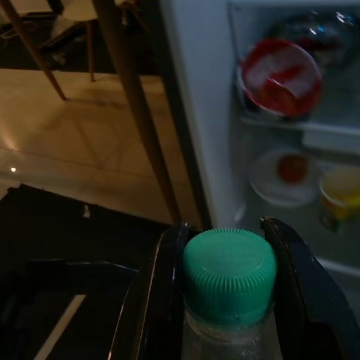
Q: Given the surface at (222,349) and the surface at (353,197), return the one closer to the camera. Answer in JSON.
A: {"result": "surface at (222,349)"}
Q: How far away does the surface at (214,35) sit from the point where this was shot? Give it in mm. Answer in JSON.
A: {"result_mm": 379}
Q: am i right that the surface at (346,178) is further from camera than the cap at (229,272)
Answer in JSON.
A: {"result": true}
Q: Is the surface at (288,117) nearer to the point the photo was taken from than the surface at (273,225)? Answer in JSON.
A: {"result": false}
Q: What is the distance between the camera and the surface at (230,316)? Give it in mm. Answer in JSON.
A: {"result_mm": 77}
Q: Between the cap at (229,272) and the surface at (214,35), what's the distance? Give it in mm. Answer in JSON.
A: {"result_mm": 368}
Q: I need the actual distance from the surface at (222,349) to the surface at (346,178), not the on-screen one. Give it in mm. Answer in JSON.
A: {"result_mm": 499}
